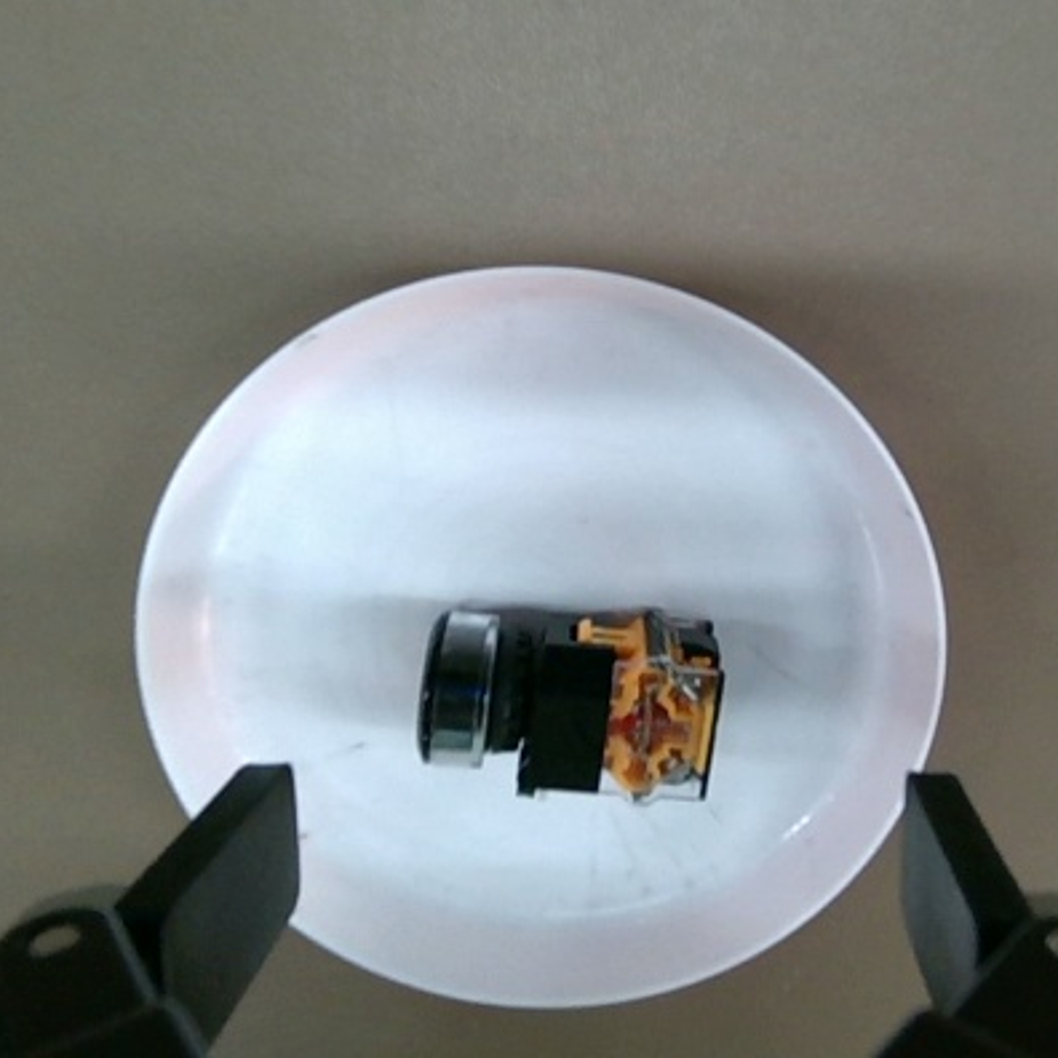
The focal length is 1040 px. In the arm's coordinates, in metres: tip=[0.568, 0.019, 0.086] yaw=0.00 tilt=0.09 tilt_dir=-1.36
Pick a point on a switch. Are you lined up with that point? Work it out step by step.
Switch: at (575, 703)
Spot straight below the gripper: (621, 591)
Offset right in the image: about -0.010 m
Offset up in the image: about -0.015 m
Image right, in the arm's axes = (cos(yaw), sin(yaw)) = (cos(0.00), sin(0.00)) = (1.000, 0.000)
Image up, in the arm's axes = (-sin(yaw), cos(yaw)) = (0.000, 1.000)
Move = offset right * image right + offset up * image up = -0.010 * (1.000, 0.000) + (-0.015) * (0.000, 1.000) = (-0.010, -0.015) m
Target = tip + move = (0.568, 0.019) + (-0.010, -0.015) = (0.558, 0.004) m
Distance to move = sqrt((-0.010)^2 + (-0.015)^2) = 0.018 m
Lined up (within 0.02 m)? 0.018 < 0.02, so yes
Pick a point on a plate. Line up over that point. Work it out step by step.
Plate: at (538, 444)
Spot straight below the gripper: (621, 591)
Offset right in the image: about -0.019 m
Offset up in the image: about 0.037 m
Image right, in the arm's axes = (cos(yaw), sin(yaw)) = (cos(0.00), sin(0.00)) = (1.000, 0.000)
Image up, in the arm's axes = (-sin(yaw), cos(yaw)) = (0.000, 1.000)
Move = offset right * image right + offset up * image up = -0.019 * (1.000, 0.000) + 0.037 * (0.000, 1.000) = (-0.019, 0.037) m
Target = tip + move = (0.568, 0.019) + (-0.019, 0.037) = (0.549, 0.056) m
Distance to move = sqrt((-0.019)^2 + 0.037^2) = 0.042 m
Lined up before moving (within 0.02 m)? 0.042 >= 0.02, so no
